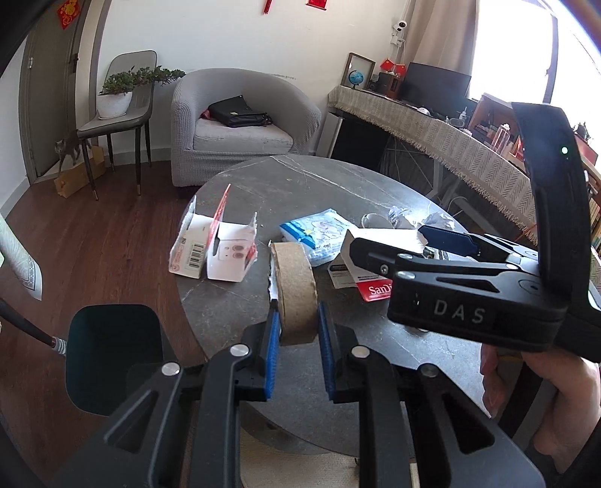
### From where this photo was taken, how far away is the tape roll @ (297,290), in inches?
4.9 in.

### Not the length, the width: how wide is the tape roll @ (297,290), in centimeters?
2.1 cm.

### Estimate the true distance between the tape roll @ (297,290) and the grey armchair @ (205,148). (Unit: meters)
0.973 m.

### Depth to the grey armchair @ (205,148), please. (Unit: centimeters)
87.9 cm.

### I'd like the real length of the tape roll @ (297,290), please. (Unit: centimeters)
6.1 cm.

